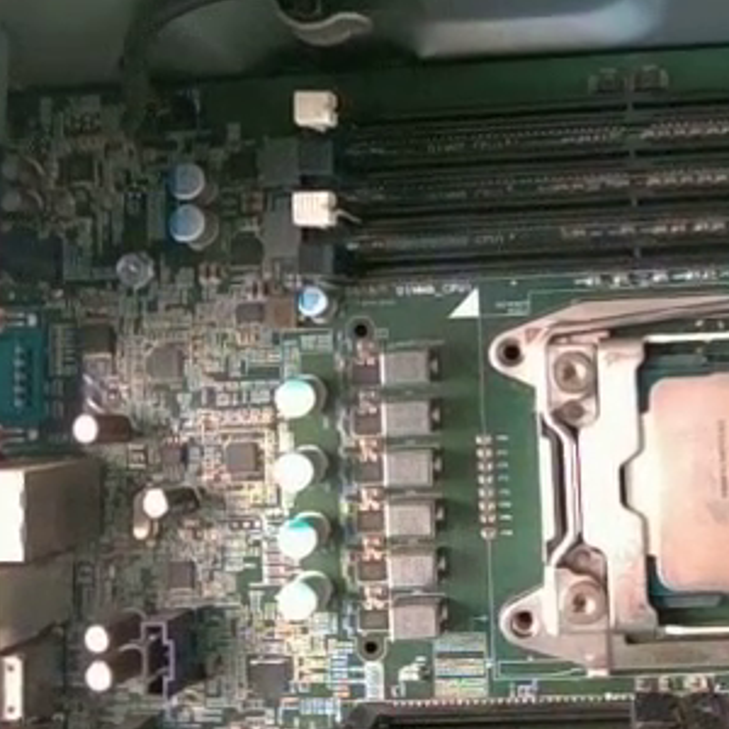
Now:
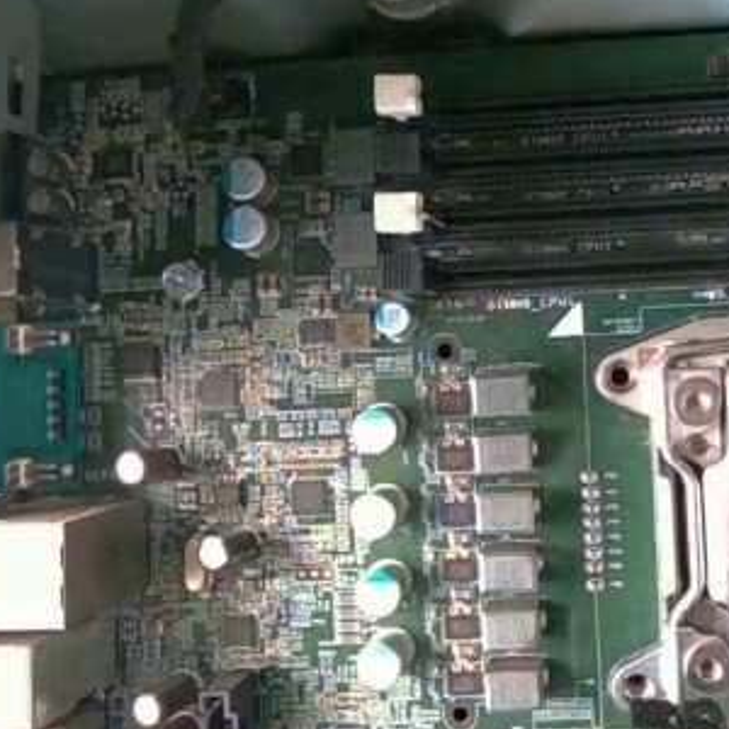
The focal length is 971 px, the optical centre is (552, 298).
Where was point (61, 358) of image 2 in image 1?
[29, 337]
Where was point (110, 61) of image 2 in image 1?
[69, 80]
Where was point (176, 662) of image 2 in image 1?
[125, 601]
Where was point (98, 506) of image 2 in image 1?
[57, 462]
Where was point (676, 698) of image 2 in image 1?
[555, 630]
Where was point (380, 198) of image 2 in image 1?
[297, 196]
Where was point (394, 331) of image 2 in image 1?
[315, 312]
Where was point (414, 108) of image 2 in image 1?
[329, 120]
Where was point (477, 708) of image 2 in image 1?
[386, 641]
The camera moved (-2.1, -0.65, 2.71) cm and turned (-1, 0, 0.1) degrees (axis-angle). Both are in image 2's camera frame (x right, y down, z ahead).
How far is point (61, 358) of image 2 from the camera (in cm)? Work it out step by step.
Match in image 1: (29, 337)
Lens distortion: small
With the camera's turn undone = (29, 337) rotated by (1, 0, -0.1) degrees = (29, 321)
Parallax in y = 321 − 358 = -37 px
Pixels from centre = 321 − 298 = 23 px
Depth = (focal length × move down − pixels from centre × move ahead) / parallax = (971 × (-0.65) − 23 × 2.71) / (-37) = (-631.15 − 62.33) / (-37) = -693.48 / (-37) = 18.7 cm
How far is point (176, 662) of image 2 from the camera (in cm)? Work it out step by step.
Match in image 1: (125, 601)
Lens distortion: small
With the camera's turn undone = (125, 601) rotated by (1, 0, -0.1) degrees = (128, 583)
Parallax in y = 583 − 662 = -79 px
Pixels from centre = 583 − 298 = 285 px
Depth = (focal length × move down − pixels from centre × move ahead) / parallax = (971 × (-0.65) − 285 × 2.71) / (-79) = (-631.15 − 772.35) / (-79) = -1403.5 / (-79) = 17.8 cm
